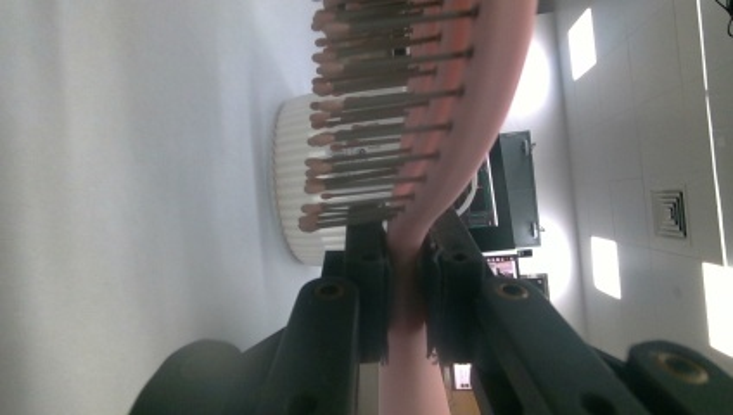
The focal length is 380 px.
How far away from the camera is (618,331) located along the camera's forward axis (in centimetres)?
317.9

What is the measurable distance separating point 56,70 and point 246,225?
12.8cm

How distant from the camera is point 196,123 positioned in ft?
0.633

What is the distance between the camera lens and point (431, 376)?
0.085 metres

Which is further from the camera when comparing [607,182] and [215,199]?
[607,182]

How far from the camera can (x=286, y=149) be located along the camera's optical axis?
276 mm

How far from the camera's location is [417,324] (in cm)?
8.4

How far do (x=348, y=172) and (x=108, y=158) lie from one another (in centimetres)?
11.1

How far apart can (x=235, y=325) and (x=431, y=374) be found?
0.155 m

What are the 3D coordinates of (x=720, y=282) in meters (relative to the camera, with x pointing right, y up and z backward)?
(2.101, -0.451, -2.216)

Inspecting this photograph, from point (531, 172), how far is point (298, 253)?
3.840 metres

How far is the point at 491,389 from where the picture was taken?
0.065m

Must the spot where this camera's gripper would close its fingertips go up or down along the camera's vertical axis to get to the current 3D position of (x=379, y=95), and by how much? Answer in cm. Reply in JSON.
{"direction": "up", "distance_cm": 2.7}

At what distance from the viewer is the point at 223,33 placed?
230 millimetres

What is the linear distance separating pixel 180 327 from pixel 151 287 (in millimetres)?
26

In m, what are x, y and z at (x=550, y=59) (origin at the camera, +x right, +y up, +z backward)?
(1.846, 1.469, -3.731)

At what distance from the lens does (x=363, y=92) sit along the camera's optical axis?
70 millimetres

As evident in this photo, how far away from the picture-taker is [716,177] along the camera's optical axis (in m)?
2.181

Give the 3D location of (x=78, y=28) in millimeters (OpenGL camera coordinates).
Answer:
(-102, 63, -132)

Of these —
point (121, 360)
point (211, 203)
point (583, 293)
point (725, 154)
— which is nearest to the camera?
point (121, 360)

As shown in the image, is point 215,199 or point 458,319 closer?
point 458,319

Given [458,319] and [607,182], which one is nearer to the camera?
[458,319]

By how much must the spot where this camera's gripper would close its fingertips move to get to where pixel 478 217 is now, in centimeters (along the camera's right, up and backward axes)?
(52.9, -4.3, -169.0)

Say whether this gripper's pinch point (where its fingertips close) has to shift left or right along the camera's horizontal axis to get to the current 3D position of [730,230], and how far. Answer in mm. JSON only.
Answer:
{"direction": "right", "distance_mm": 2077}

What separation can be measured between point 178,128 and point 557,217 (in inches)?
159.20

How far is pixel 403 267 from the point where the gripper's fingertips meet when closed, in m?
0.030

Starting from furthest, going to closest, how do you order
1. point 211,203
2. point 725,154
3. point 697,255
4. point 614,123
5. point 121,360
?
point 614,123, point 697,255, point 725,154, point 211,203, point 121,360
